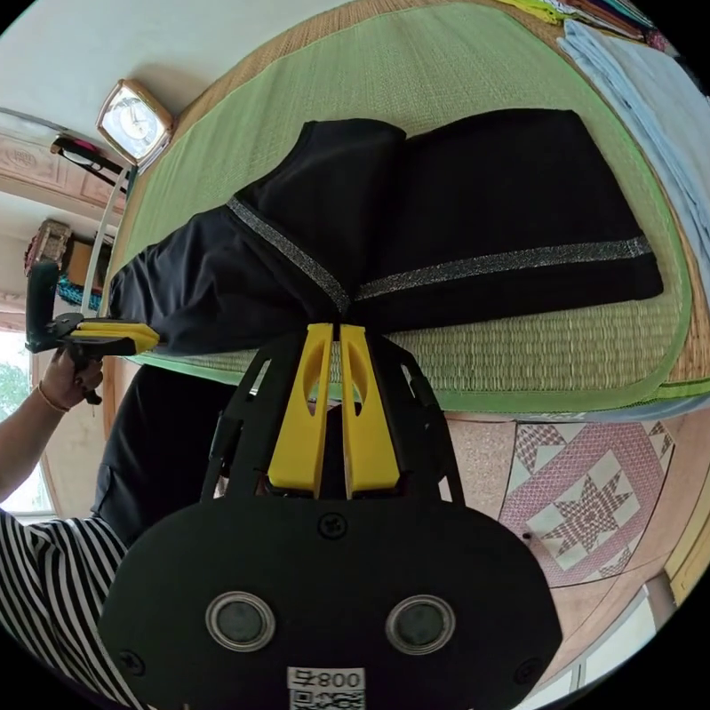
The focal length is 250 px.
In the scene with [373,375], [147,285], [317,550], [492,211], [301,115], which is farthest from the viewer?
[147,285]

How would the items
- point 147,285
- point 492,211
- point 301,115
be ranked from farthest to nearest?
point 147,285 > point 301,115 > point 492,211

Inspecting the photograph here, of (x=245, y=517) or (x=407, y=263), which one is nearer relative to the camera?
(x=245, y=517)

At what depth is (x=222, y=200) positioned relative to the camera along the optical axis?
0.30 m

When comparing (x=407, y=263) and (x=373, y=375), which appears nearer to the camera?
(x=373, y=375)

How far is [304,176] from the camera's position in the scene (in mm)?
178

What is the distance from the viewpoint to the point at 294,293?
16.8cm

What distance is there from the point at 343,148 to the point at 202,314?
22.2cm

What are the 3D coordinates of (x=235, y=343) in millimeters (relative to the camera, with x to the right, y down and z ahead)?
(-116, -10, 224)

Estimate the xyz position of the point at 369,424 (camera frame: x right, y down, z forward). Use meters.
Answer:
(0.005, 0.022, 0.077)

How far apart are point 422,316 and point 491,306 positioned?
0.156 feet

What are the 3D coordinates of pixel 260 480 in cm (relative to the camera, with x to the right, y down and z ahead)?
(-2.5, 3.4, 6.0)

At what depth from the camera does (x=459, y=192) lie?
15.6 cm

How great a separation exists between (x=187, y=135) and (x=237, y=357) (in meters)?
0.74

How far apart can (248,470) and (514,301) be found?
169mm

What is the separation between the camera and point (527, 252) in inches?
5.42

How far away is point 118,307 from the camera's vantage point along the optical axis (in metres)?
0.43

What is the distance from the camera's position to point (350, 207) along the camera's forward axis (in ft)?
0.55

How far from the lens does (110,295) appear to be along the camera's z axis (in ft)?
1.45

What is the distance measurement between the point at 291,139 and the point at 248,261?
0.20m

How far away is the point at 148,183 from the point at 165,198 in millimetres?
333

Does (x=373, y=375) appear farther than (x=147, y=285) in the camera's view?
No

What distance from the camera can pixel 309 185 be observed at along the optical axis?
0.18 m
